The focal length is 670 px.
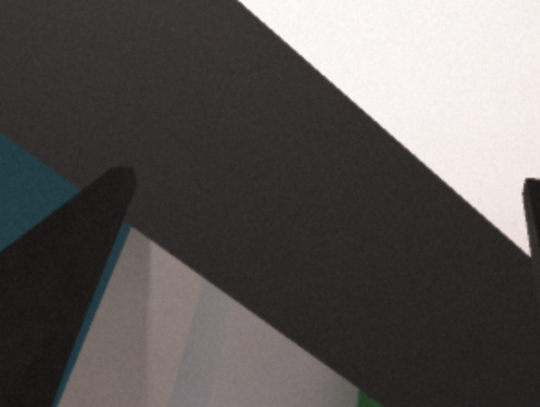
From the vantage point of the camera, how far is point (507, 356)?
0.579 meters

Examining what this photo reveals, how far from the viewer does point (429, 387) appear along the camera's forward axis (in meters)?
0.637

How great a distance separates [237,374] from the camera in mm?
1734

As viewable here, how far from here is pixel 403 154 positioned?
1.360ft

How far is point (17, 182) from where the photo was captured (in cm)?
139.6

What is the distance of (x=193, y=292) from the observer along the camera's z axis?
200.1cm

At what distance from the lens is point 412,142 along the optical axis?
1.327 feet

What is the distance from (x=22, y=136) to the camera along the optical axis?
1.493 ft

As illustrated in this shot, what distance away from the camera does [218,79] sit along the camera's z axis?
0.392m
